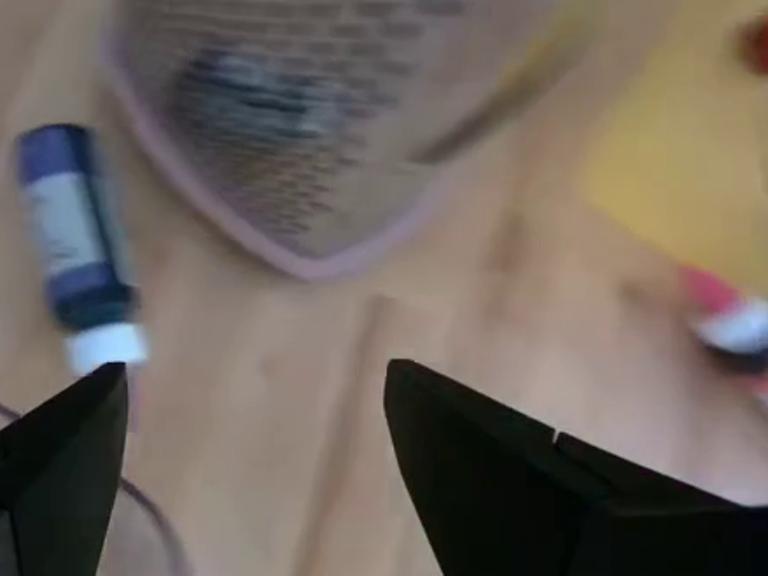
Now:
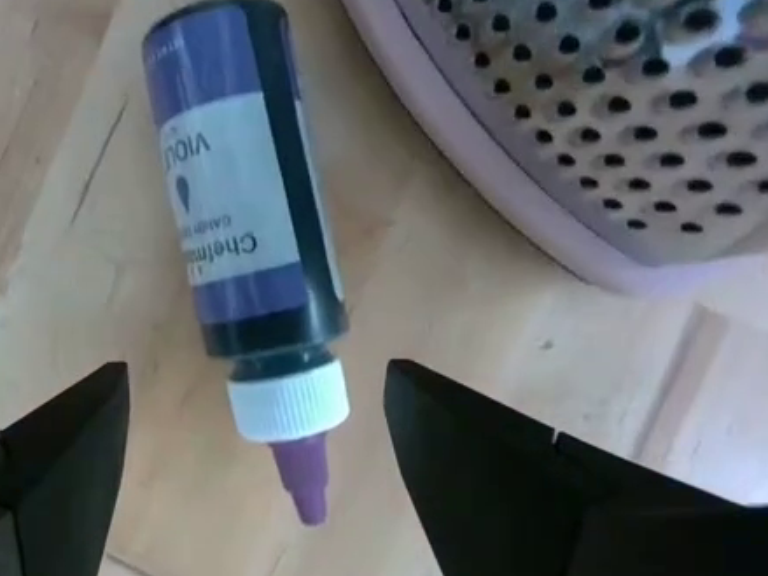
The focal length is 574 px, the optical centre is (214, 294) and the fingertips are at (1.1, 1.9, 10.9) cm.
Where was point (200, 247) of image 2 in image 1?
[44, 258]
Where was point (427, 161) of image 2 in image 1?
[191, 217]
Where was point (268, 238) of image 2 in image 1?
[80, 249]
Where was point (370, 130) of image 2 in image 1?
[155, 199]
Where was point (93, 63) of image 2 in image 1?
out of view
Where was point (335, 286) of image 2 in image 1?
[124, 278]
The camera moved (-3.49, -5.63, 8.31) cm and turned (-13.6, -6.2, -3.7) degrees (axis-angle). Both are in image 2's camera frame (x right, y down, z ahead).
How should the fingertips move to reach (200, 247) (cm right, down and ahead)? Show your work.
Match in image 1: (44, 258)
Lens distortion: small
With the camera's turn undone = (44, 258) rotated by (13.6, 6.2, 3.7) degrees = (111, 110)
Parallax in y = 110 − 247 = -137 px
Pixels from centre = 110 − 294 = -184 px
Depth = (focal length × move down − pixels from centre × move ahead) ÷ parallax = (574 × (-5.63) − (-184) × 8.31) ÷ (-137) = (-3231.62 − (-1529.04)) ÷ (-137) = -1702.58 ÷ (-137) = 12.4 cm
Right of the camera = (x − centre x) × depth ÷ focal length = (200 − 214) × 12.4 ÷ 574 = -0.3 cm
Down from the camera = (y − centre y) × depth ÷ focal length = (247 − 294) × 12.4 ÷ 574 = -1.0 cm
From the fingertips = (right, down, depth) − fingertips = (-0.3, -1.0, 12.4) − (1.1, 1.9, 10.9) = (-1.4, -2.9, 1.5) cm
Would closing now pinch that exact spot? no
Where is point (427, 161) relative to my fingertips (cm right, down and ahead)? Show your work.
Match in image 1: (191, 217)
Lens distortion: small
With the camera's turn undone = (191, 217) rotated by (13.6, 6.2, 3.7) degrees = (264, 71)
Parallax in x = 264 − 427 = -163 px
Pixels from centre = 264 − 214 = 50 px
Depth = (focal length × move right − pixels from centre × move ahead) ÷ parallax = (574 × (-3.49) − 50 × 8.31) ÷ (-163) = (-2003.26 − 415.5) ÷ (-163) = -2418.76 ÷ (-163) = 14.8 cm
Right of the camera = (x − centre x) × depth ÷ focal length = (427 − 214) × 14.8 ÷ 574 = 5.5 cm
Down from the camera = (y − centre y) × depth ÷ focal length = (161 − 294) × 14.8 ÷ 574 = -3.4 cm
From the fingertips = (right, down, depth) − fingertips = (5.5, -3.4, 14.8) − (1.1, 1.9, 10.9) = (4.4, -5.3, 3.9) cm
Would closing now pinch that exact spot? no
